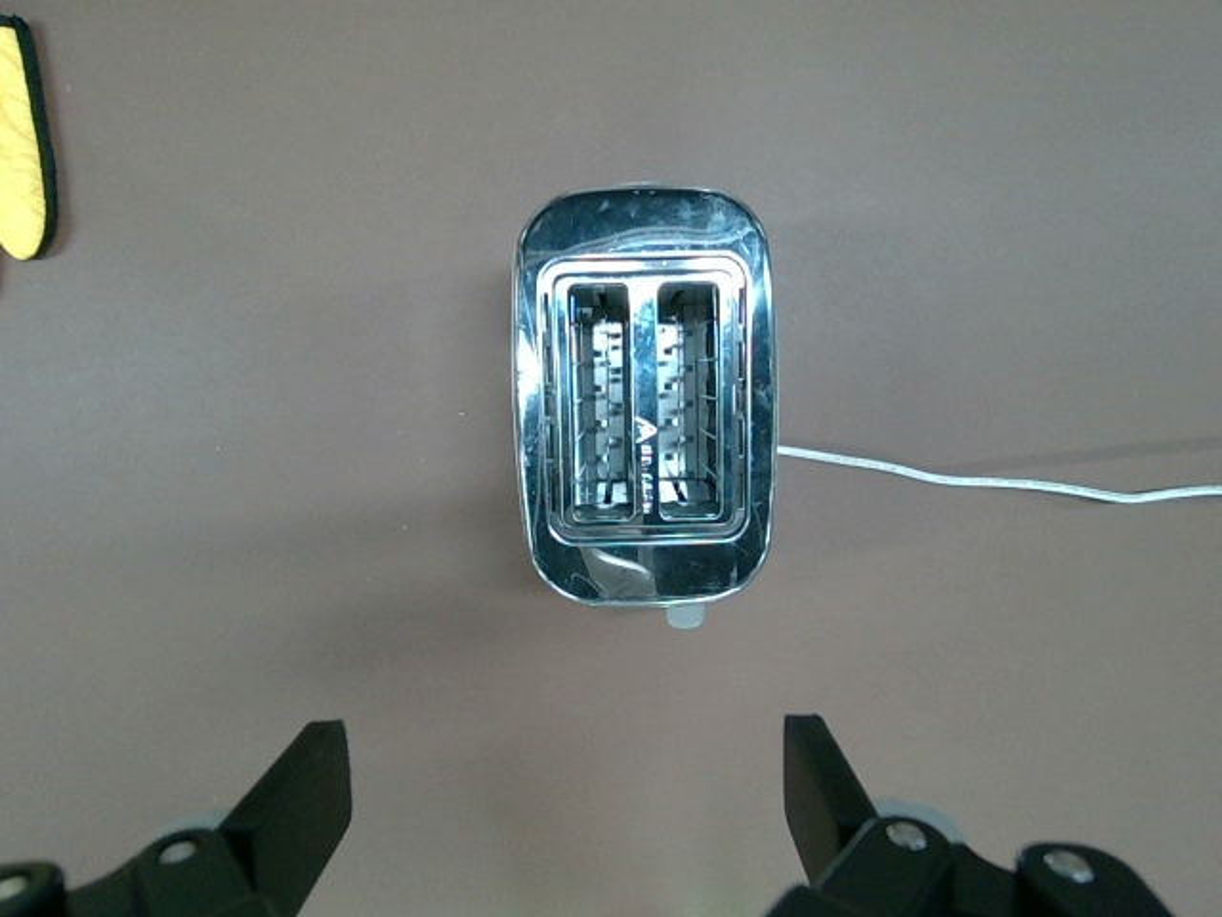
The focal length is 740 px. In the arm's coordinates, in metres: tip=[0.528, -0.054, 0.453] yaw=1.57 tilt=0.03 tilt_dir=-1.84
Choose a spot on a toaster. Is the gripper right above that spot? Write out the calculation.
Toaster: pixel (644, 423)
Where the gripper would land: (608, 508)
Gap right in the picture ≈ 0.021 m
Gap up in the picture ≈ 0.052 m
Picture right, in the arm's axes = (cos(yaw), sin(yaw)) = (cos(1.57), sin(1.57)) = (0.001, 1.000)
Picture up, in the arm's axes = (-sin(yaw), cos(yaw)) = (-1.000, 0.001)
Move = gap right × picture right + gap up × picture up = 0.021 × (0.001, 1.000) + 0.052 × (-1.000, 0.001) = (-0.052, 0.021) m
New position = tip + move = (0.528, -0.054) + (-0.052, 0.021) = (0.476, -0.033) m
Distance to move = √((-0.052)² + 0.021²) = 0.056 m
Lined up (within 0.02 m)? 0.056 ≥ 0.02, so no
